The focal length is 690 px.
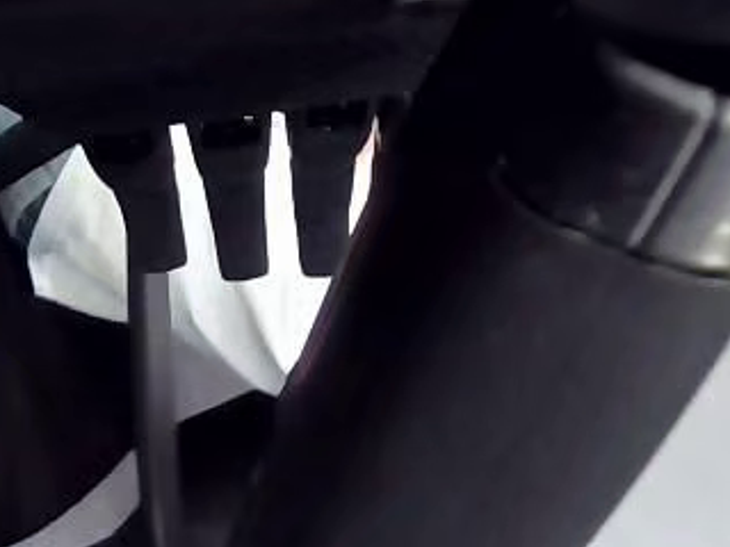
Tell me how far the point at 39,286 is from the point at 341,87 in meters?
0.48

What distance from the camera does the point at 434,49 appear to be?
7.0 cm

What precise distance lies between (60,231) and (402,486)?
46.0cm

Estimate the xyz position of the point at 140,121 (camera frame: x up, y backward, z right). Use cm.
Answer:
(1.8, -8.3, -2.7)

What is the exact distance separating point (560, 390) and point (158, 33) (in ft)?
0.15

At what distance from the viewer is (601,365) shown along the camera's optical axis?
0.06 metres

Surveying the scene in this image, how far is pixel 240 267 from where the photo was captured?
164 millimetres

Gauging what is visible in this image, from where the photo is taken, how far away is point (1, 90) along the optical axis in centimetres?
6.7

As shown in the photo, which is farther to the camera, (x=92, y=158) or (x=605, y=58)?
(x=92, y=158)

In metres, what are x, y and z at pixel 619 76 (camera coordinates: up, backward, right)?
(0.013, -0.048, 0.016)

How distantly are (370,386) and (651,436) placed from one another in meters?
0.03

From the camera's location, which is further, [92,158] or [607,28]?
[92,158]

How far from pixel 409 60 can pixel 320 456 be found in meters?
0.04

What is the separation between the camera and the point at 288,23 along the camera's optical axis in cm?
6.0

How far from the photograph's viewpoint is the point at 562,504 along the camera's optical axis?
6.5 centimetres

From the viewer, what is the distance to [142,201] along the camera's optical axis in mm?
136

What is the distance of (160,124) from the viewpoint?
0.283ft

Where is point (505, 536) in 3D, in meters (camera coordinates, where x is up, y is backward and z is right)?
(-0.025, -0.066, 0.013)

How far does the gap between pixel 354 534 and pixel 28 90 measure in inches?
2.18

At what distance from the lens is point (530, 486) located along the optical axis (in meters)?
0.06
